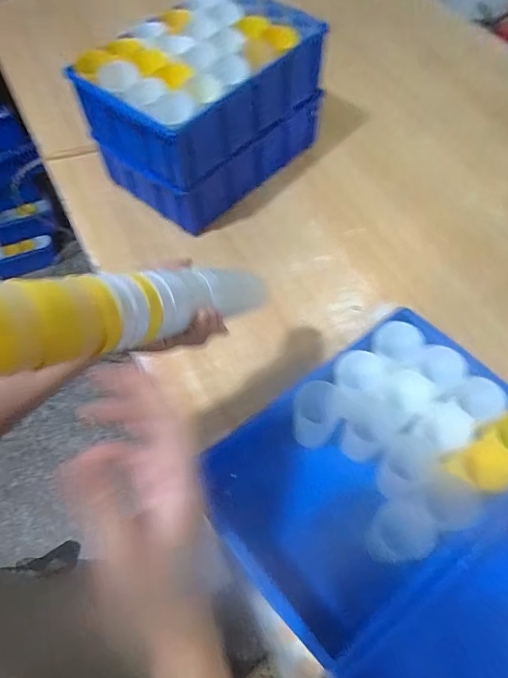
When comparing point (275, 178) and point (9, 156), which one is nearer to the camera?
point (275, 178)

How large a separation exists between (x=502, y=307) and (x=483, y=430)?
1.008ft

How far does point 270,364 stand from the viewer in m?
0.69

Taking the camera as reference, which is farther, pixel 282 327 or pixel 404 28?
pixel 404 28

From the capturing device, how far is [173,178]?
0.76 meters

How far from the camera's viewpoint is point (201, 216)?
0.84 m

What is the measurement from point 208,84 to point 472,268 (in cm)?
55.1

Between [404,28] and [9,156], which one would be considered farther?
[9,156]

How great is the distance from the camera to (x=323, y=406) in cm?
55.1

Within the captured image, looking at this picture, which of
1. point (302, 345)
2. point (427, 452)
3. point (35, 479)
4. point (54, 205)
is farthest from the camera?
point (54, 205)

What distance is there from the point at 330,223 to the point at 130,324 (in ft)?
1.95

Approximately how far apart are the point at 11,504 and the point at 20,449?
0.589 feet

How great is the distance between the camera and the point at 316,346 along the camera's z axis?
711 millimetres

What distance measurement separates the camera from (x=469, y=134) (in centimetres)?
96.0

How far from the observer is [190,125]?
2.217 ft

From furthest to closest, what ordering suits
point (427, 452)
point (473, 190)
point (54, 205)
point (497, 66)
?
point (54, 205), point (497, 66), point (473, 190), point (427, 452)

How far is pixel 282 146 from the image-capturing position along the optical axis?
891 mm

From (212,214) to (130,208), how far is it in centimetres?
19.7

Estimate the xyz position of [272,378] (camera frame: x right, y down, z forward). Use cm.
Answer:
(2.8, 7.0, 64.5)

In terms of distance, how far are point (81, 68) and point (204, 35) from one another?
21.1cm

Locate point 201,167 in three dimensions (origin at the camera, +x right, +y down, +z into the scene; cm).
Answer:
(-8.8, -26.9, 74.2)

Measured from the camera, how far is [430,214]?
85.6 cm

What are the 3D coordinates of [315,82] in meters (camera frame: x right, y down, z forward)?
(0.112, -0.452, 0.853)
